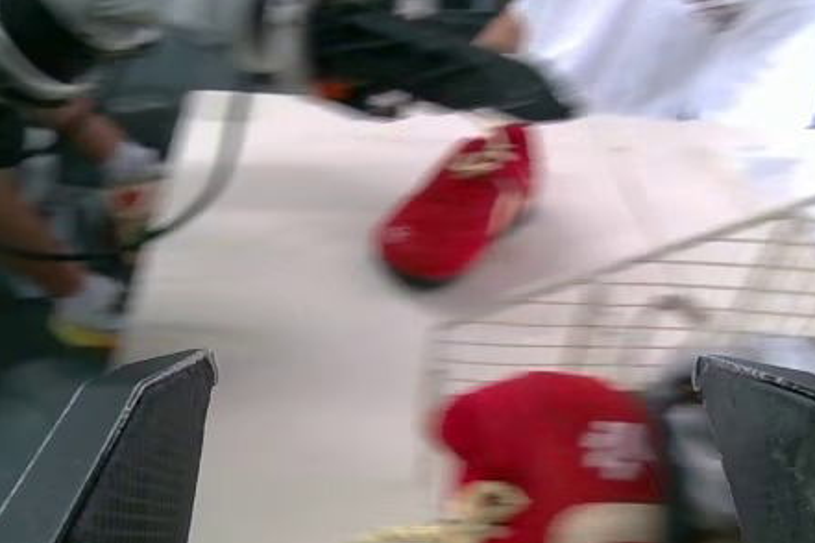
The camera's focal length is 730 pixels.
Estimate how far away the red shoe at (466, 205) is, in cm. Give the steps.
True size ≈ 6.0 cm
Endpoints: (437, 176), (498, 237)
Apparent size = √((498 - 437)² + (237 - 176)²) = 86 px
Depth = focal length · true size / apparent size = 730 · 6.0 / 86 = 50.9 cm
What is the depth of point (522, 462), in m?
0.21
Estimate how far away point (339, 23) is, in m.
0.32
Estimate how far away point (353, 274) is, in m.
0.50
